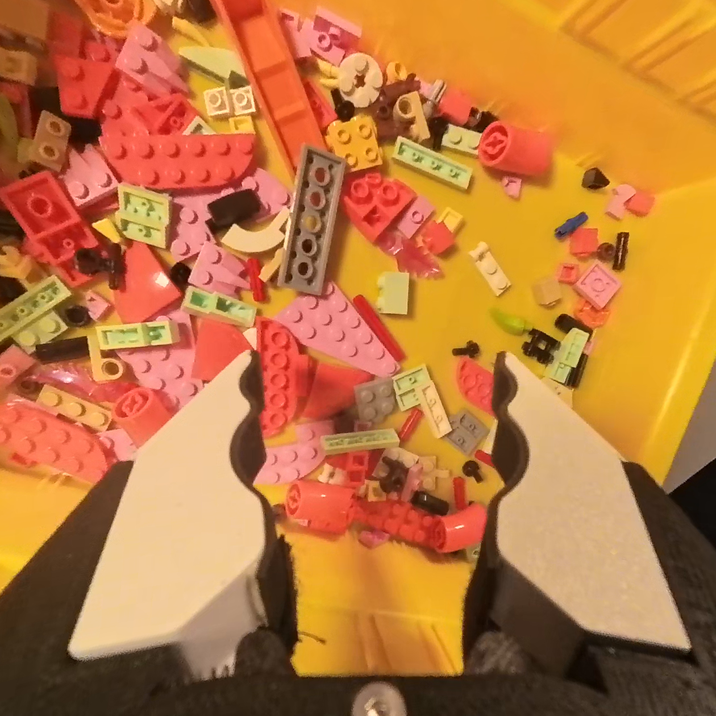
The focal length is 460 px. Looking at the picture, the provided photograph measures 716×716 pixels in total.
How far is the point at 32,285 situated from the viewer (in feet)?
0.540

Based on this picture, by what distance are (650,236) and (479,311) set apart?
3.29 inches

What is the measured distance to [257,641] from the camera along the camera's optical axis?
0.058 m

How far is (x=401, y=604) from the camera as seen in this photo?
0.163 meters

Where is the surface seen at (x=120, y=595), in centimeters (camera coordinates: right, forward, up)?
(-3.4, 6.5, -3.5)

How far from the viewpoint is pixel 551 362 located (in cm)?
20.4

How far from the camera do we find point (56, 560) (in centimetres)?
7.1

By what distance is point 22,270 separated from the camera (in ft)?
0.524

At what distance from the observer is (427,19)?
0.160 meters

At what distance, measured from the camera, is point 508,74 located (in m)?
0.170

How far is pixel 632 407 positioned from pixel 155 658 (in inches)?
7.29

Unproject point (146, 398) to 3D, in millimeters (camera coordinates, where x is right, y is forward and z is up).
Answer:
(-75, 171, -16)

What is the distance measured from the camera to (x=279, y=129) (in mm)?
170

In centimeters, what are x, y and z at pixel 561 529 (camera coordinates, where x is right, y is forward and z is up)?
(3.4, 7.2, -2.9)
